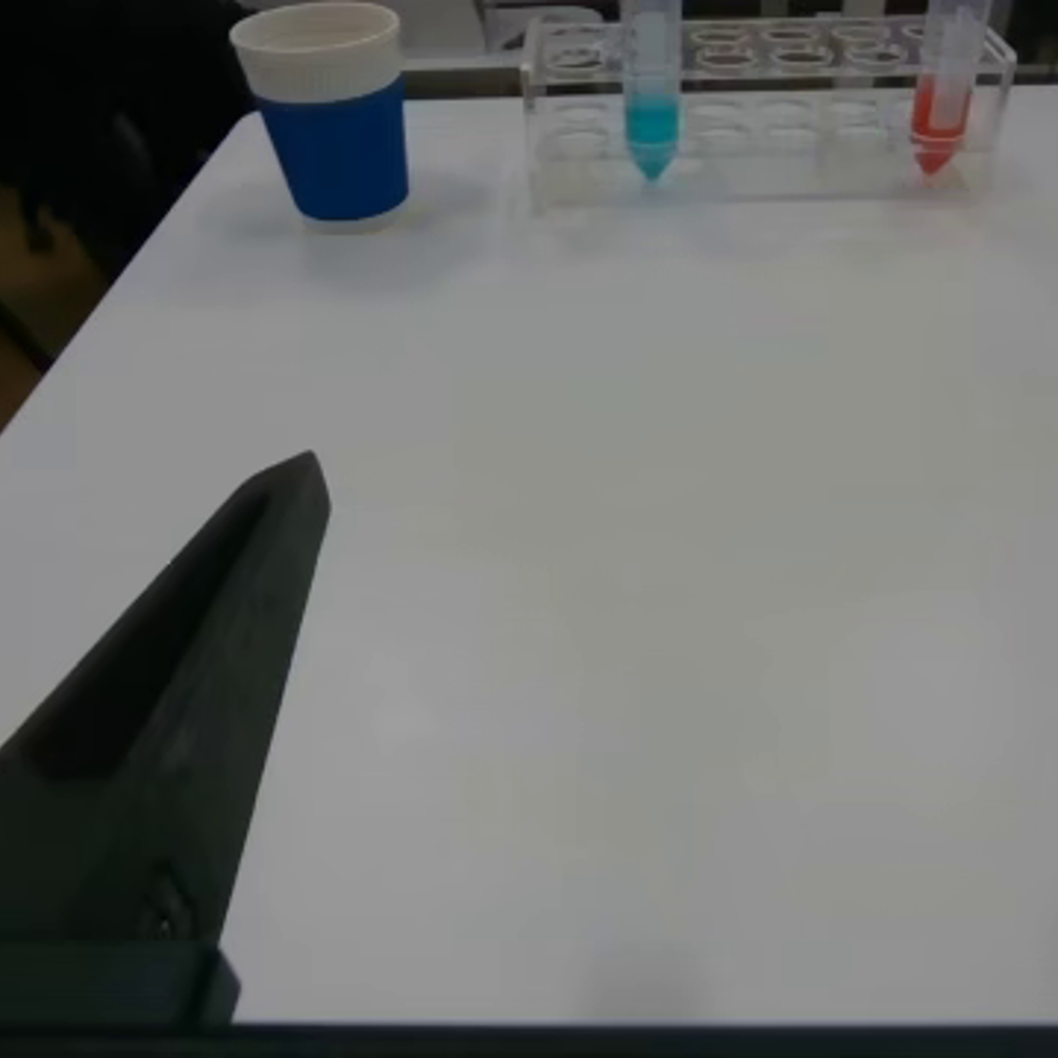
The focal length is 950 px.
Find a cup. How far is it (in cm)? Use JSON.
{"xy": [324, 151], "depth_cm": 44.7}
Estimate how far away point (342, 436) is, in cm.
36.1
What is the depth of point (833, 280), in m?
0.440
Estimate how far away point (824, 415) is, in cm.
36.4
